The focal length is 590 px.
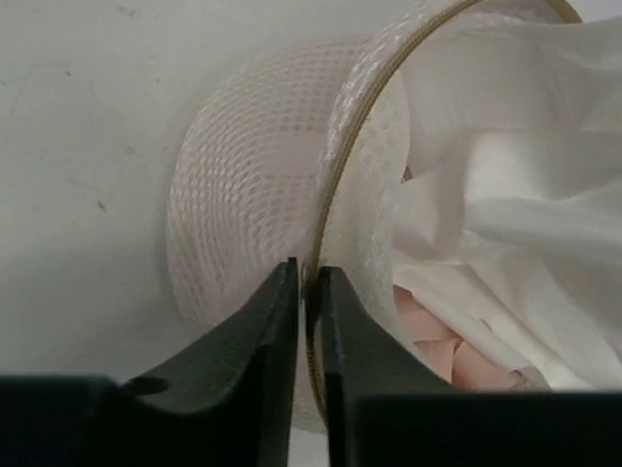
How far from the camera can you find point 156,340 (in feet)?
0.80

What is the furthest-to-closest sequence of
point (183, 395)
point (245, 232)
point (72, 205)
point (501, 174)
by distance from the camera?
point (72, 205) > point (245, 232) > point (501, 174) > point (183, 395)

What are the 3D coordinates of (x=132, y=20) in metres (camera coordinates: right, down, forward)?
(-0.071, -0.085, 0.232)

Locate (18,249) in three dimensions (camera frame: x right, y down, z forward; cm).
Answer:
(-10.5, 0.6, 21.4)

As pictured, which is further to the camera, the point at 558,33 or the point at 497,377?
the point at 497,377

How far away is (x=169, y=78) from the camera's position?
242mm

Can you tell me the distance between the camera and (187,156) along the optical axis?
23.6 cm

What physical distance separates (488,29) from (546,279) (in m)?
0.08

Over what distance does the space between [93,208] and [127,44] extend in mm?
67

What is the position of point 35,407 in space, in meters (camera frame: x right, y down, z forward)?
(-0.017, 0.010, 0.036)

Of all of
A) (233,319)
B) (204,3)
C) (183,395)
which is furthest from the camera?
(204,3)

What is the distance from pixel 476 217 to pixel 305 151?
0.06 metres

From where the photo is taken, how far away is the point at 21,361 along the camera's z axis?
8.54 inches

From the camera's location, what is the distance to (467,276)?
201mm

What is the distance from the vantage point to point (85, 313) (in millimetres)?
229

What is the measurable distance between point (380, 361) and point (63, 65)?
18.7cm

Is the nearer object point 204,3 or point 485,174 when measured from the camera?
point 485,174

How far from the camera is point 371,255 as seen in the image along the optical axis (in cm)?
16.8

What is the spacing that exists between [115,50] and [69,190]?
0.191 ft

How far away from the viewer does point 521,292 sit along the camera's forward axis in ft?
0.62

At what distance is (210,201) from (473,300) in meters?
0.10

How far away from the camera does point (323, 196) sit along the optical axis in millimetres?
149
